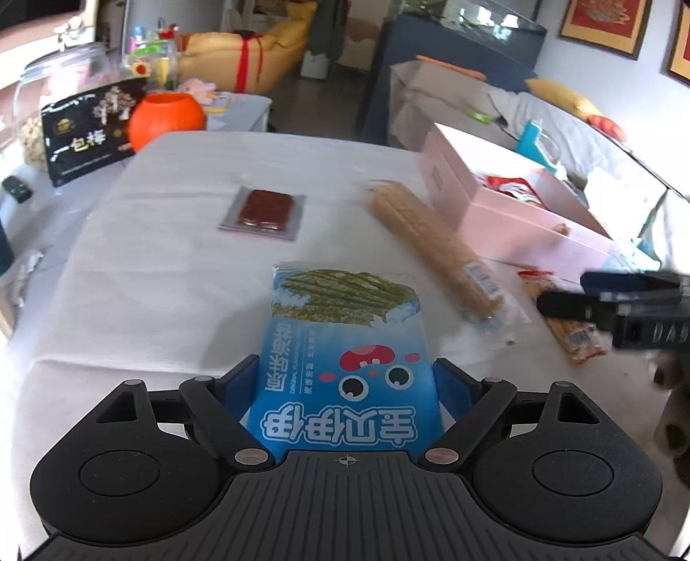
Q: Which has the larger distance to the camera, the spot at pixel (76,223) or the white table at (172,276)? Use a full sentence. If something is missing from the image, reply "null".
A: Of the spot at pixel (76,223) and the white table at (172,276), the camera is farther from the spot at pixel (76,223).
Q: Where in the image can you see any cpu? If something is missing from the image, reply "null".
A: null
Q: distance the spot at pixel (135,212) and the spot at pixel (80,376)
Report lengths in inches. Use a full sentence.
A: A straight line from the spot at pixel (135,212) to the spot at pixel (80,376) would be 6 in long.
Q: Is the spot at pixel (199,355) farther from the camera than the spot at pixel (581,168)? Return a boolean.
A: False
